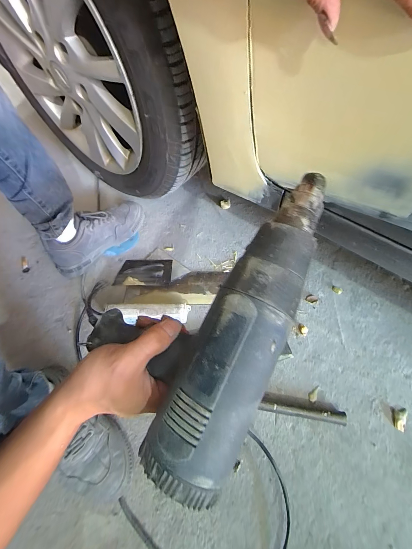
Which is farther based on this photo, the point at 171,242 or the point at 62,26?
the point at 171,242

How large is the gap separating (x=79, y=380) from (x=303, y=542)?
17.11 inches

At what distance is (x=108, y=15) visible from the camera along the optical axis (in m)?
0.331

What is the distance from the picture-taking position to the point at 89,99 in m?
0.504

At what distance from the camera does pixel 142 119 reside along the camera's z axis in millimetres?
444

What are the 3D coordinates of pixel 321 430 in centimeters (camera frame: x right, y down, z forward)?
(21.0, 28.4, 44.3)

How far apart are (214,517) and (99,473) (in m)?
0.196

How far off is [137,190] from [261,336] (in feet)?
1.944

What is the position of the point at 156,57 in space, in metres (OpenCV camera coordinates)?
(-0.071, -0.313, 0.351)

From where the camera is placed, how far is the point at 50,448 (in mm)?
214

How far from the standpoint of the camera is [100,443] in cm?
40.5

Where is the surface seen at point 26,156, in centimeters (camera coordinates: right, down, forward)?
(-31.1, -20.4, 42.2)

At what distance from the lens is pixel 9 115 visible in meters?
0.390

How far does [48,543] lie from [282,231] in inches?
23.25

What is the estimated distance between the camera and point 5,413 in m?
0.233

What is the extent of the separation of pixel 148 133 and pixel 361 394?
644mm

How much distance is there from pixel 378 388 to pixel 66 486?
0.593 meters

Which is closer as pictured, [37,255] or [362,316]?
[362,316]

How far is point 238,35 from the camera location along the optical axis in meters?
0.246

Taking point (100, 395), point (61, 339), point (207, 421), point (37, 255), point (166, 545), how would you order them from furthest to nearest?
1. point (37, 255)
2. point (61, 339)
3. point (166, 545)
4. point (100, 395)
5. point (207, 421)

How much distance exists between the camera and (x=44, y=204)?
48.1cm

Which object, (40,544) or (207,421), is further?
(40,544)

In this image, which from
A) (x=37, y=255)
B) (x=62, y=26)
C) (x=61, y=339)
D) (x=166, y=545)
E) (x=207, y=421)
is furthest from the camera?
(x=37, y=255)
